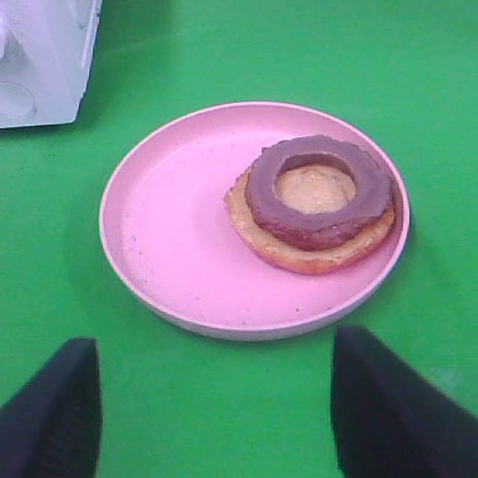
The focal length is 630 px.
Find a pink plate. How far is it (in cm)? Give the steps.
Location: (173, 247)
Edges: (101, 221), (408, 221)
Span in pixels = 408 − 101 = 307 px
Physical span ≈ 21.1 cm
Depth = focal length × physical span / span in pixels = 630 × 21.1 / 307 = 43.3 cm
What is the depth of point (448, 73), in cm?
56.3
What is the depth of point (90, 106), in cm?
57.1
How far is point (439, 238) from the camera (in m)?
0.452
